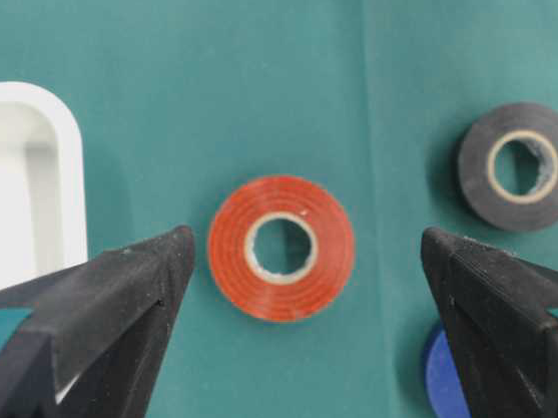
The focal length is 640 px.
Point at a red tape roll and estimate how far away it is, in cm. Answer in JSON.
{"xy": [276, 297], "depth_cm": 32.6}
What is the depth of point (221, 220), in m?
0.327
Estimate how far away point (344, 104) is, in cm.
34.6
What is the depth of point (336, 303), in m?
0.344
